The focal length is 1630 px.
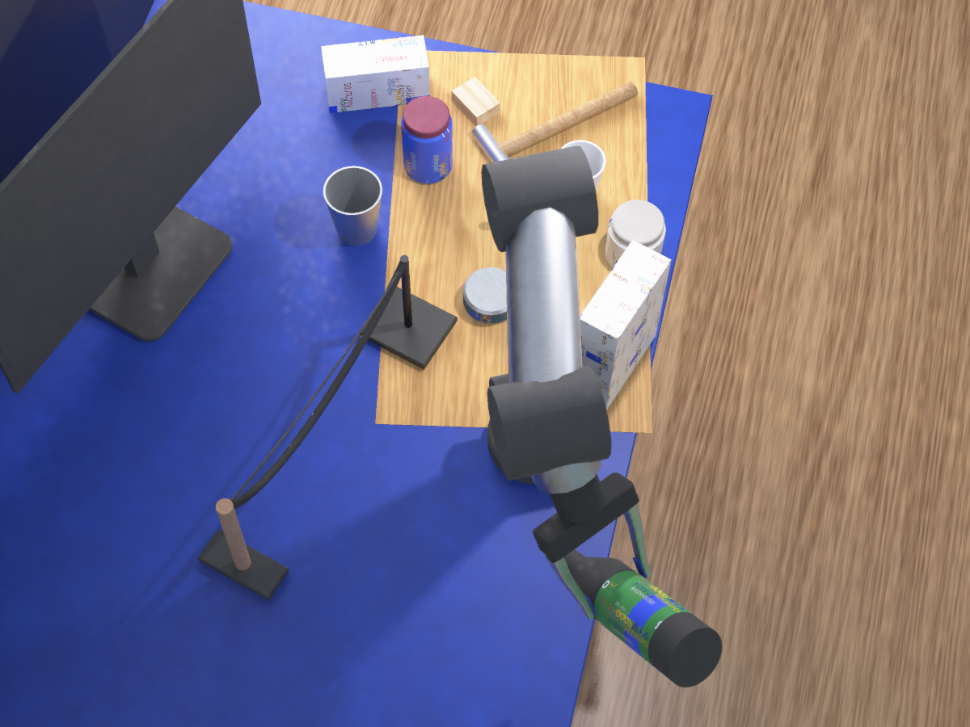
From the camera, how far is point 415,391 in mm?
2431

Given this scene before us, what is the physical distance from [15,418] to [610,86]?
1.090m

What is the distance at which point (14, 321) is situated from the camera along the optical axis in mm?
2226

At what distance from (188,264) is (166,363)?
17.1cm

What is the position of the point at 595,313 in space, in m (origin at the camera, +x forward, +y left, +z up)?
(2.244, -0.152, 0.069)

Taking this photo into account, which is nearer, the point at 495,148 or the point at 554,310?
the point at 554,310

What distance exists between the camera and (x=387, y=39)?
2.632 meters

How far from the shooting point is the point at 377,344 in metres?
2.461

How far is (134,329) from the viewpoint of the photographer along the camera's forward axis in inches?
97.04

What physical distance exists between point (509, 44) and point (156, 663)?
1.820 metres

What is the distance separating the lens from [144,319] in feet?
8.116

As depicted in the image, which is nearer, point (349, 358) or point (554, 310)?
point (554, 310)

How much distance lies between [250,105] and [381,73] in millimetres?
219

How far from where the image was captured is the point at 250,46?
8.041 feet

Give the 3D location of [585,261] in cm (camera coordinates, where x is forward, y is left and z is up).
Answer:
(254.2, -15.7, 15.9)

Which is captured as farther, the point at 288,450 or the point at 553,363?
the point at 288,450

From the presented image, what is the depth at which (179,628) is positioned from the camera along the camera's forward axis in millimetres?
2253
